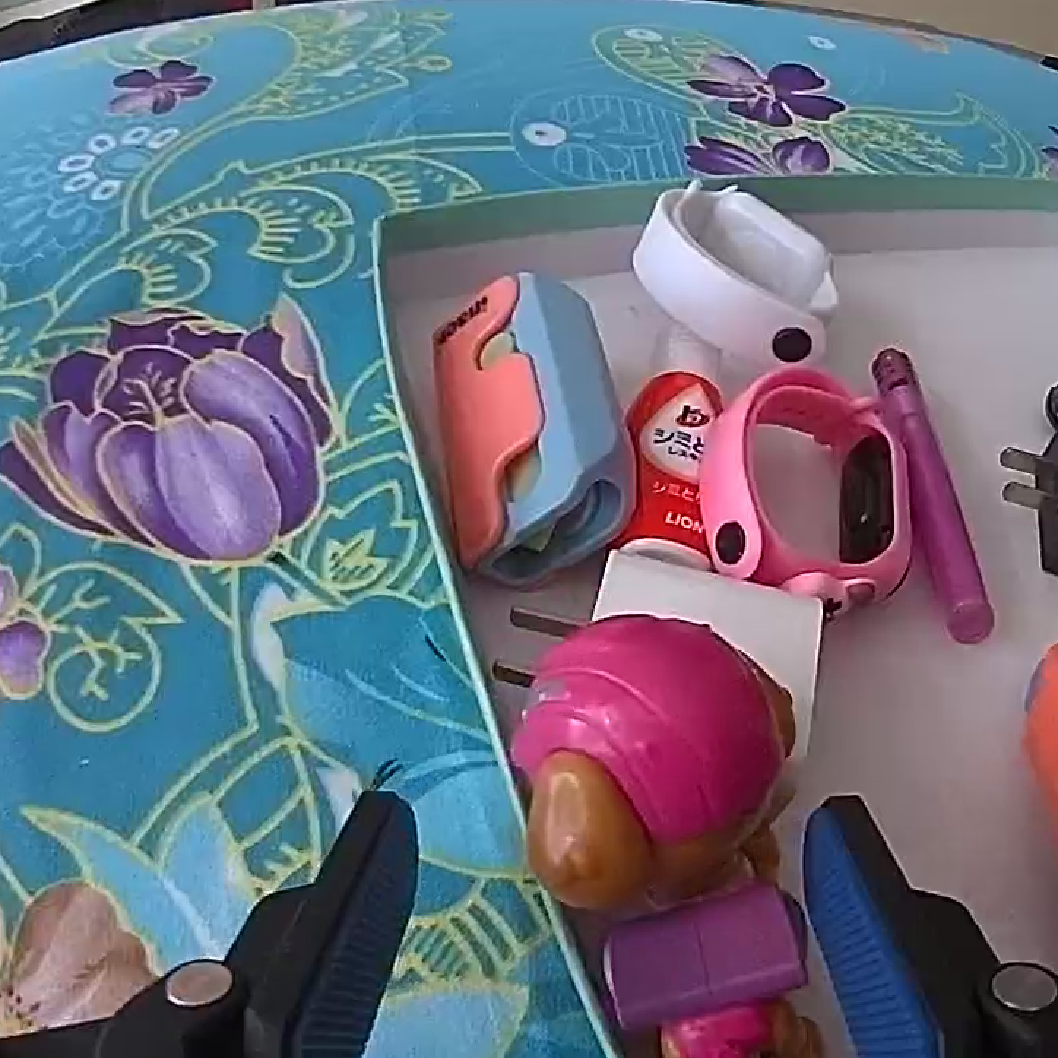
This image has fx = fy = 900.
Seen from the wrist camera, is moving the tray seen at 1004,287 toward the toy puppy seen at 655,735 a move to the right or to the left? Left
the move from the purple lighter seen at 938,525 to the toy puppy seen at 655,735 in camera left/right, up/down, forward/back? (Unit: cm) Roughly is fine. Left: 7 centimetres, down: 3 centimetres and back: 7 centimetres
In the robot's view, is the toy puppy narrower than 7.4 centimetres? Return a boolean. True
